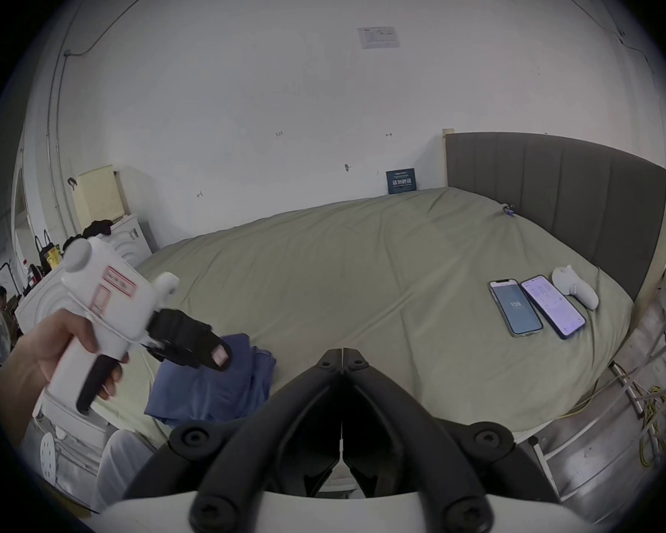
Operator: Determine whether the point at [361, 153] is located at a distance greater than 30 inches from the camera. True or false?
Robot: true
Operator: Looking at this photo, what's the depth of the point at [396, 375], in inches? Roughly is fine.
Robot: approximately 11 inches
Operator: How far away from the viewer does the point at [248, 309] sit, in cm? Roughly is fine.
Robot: approximately 47 centimeters
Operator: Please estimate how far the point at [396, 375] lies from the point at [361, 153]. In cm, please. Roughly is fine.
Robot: approximately 116 centimeters
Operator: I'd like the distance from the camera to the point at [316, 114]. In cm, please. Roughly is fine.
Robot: approximately 100 centimeters
